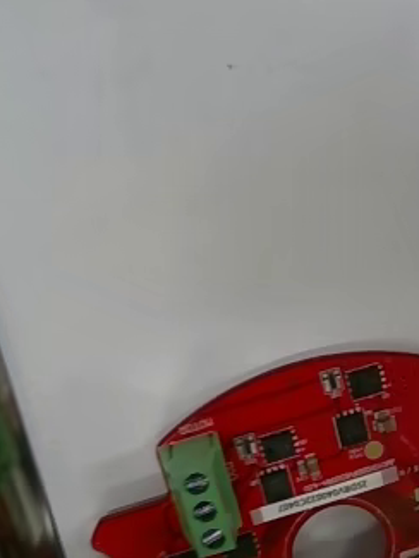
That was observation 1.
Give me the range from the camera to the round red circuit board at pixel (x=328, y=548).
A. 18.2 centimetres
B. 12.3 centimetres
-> B. 12.3 centimetres
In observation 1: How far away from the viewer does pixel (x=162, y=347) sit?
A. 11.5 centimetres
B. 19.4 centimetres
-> A. 11.5 centimetres
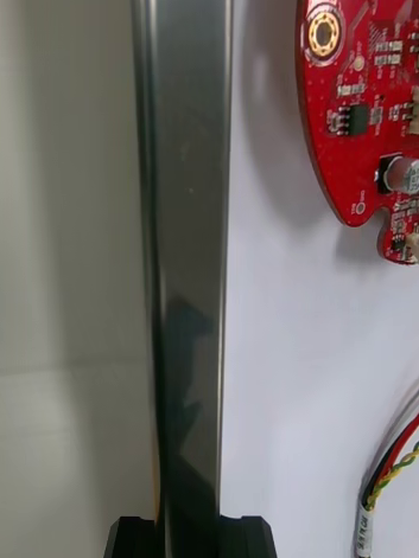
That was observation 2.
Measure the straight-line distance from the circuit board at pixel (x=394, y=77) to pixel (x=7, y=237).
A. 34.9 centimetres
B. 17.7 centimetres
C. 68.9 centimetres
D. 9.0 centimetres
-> D. 9.0 centimetres
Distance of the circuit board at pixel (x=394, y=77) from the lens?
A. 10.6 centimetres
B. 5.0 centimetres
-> A. 10.6 centimetres
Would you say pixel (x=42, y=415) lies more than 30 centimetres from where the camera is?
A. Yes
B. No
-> B. No
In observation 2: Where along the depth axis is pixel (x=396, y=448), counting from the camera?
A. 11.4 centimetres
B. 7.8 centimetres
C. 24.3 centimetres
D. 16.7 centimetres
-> D. 16.7 centimetres
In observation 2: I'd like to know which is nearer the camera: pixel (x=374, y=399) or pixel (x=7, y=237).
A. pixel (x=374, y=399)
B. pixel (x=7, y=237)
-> B. pixel (x=7, y=237)
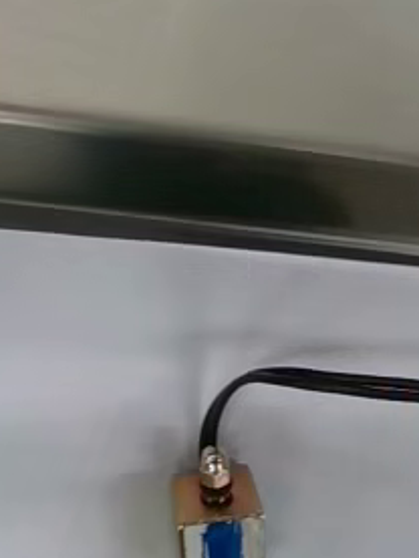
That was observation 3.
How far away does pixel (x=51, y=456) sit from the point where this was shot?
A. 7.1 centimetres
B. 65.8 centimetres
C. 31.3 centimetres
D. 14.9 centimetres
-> D. 14.9 centimetres
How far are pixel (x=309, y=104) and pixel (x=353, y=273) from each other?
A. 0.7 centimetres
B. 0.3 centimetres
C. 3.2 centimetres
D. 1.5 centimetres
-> C. 3.2 centimetres
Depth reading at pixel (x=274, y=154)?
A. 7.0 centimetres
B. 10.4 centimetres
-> B. 10.4 centimetres
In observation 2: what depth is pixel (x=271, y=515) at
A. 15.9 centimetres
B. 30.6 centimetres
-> A. 15.9 centimetres
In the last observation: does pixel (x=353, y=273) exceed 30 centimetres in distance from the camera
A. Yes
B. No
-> B. No
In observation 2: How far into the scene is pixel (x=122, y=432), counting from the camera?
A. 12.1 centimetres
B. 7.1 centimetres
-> A. 12.1 centimetres
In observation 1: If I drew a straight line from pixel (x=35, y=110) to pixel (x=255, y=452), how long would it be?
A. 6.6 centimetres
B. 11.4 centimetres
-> A. 6.6 centimetres
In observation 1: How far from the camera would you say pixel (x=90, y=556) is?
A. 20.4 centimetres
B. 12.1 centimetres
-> B. 12.1 centimetres
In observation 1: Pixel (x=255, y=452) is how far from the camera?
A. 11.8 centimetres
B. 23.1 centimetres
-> A. 11.8 centimetres
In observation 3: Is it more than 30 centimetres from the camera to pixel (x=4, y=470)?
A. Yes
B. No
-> B. No
